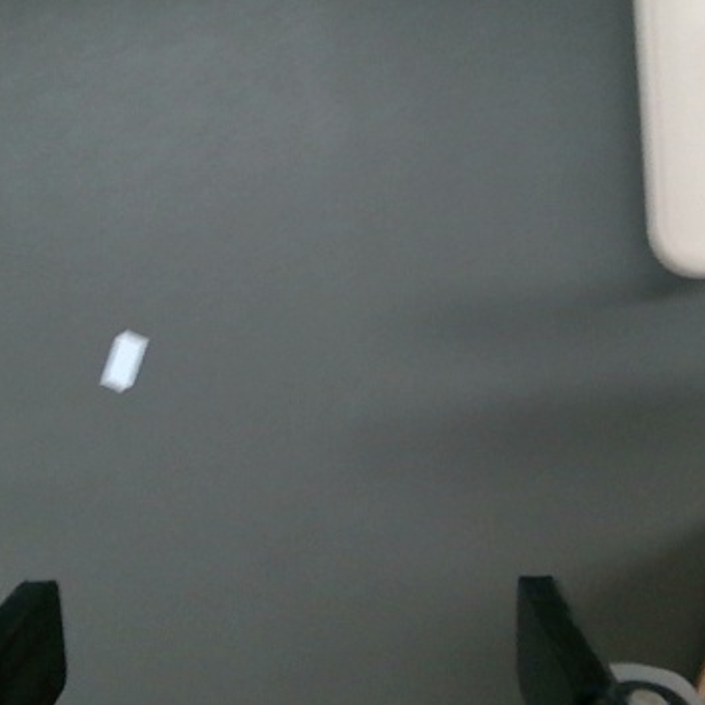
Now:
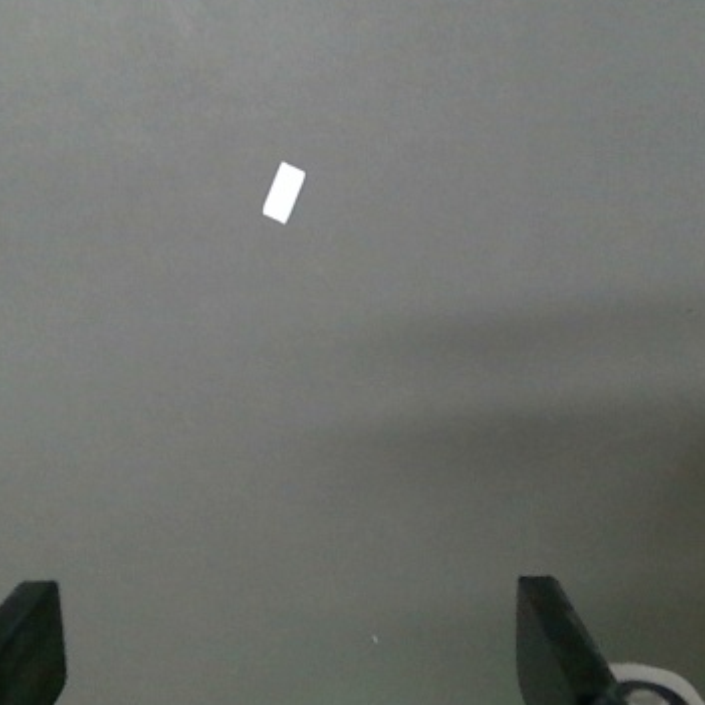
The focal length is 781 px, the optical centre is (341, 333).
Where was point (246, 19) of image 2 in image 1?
[76, 203]
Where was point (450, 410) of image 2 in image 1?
[301, 573]
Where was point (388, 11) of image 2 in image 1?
[213, 194]
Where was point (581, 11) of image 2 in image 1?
[403, 191]
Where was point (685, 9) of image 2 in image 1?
[507, 187]
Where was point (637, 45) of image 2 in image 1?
[462, 222]
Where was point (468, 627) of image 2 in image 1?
out of view
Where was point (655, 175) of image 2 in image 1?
[490, 347]
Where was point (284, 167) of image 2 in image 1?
[122, 342]
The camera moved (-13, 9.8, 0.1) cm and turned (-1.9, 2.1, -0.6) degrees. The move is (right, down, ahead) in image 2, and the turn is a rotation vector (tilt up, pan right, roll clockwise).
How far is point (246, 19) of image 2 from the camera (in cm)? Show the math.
In image 1: (76, 203)
Lens distortion: small
Corrected for the turn = (76, 203) rotated by (1.9, -2.1, 0.6) degrees = (43, 171)
Parallax in x = 43 - 246 = -203 px
Pixels from centre = 43 - 341 = -298 px
Depth = (focal length * move right - pixels from centre * move ahead) / parallax = (781 * (-13) - (-298) * 0.1) / (-203) = (-10153 - (-29.8)) / (-203) = -10123.2 / (-203) = 49.9 cm
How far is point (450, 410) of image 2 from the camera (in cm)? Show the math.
In image 1: (301, 573)
Lens distortion: small
Corrected for the turn = (301, 573) rotated by (1.9, -2.1, 0.6) degrees = (270, 545)
Parallax in x = 270 - 450 = -180 px
Pixels from centre = 270 - 341 = -71 px
Depth = (focal length * move right - pixels from centre * move ahead) / parallax = (781 * (-13) - (-71) * 0.1) / (-180) = (-10153 - (-7.1)) / (-180) = -10145.9 / (-180) = 56.4 cm
